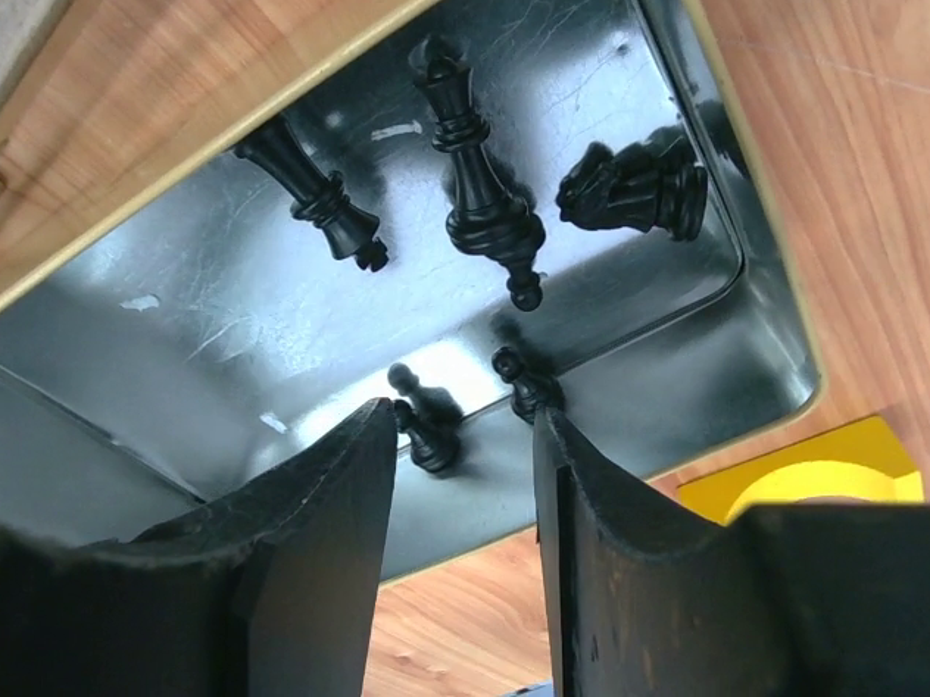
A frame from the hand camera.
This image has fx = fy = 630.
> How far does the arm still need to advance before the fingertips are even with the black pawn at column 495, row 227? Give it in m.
0.025 m.
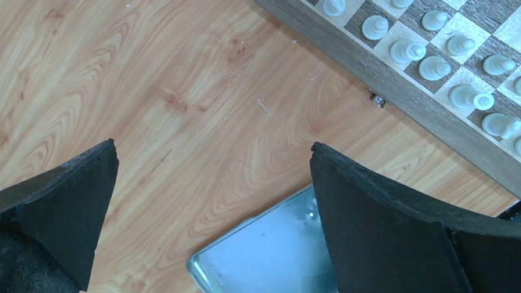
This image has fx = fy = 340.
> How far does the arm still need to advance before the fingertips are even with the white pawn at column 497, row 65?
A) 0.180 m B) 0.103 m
B
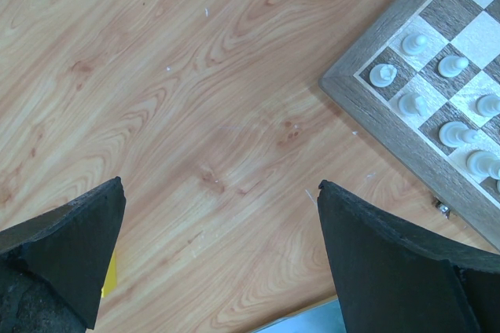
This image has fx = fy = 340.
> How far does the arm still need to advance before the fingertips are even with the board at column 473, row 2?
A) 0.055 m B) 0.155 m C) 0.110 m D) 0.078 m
B
